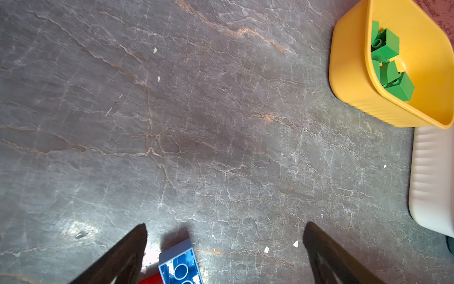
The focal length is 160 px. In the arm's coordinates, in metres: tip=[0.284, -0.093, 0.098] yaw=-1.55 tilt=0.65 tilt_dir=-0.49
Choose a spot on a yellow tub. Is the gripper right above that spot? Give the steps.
Yellow tub: at (352, 67)
Spot straight below the gripper: (195, 196)
Offset right in the picture ≈ 0.204 m
Offset up in the picture ≈ 0.155 m
Picture right, in the arm's axes = (cos(yaw), sin(yaw)) = (cos(-1.55), sin(-1.55)) = (0.021, -1.000)
Picture up, in the arm's axes = (-sin(yaw), cos(yaw)) = (1.000, 0.021)
Move = offset right * picture right + offset up * picture up = 0.204 * (0.021, -1.000) + 0.155 * (1.000, 0.021) = (0.159, -0.201) m
New position = tip + move = (0.284, -0.093) + (0.159, -0.201) = (0.443, -0.294) m
Distance to move = sqrt(0.159^2 + (-0.201)^2) = 0.256 m
Lined up (within 0.02 m)? 0.256 >= 0.02, so no
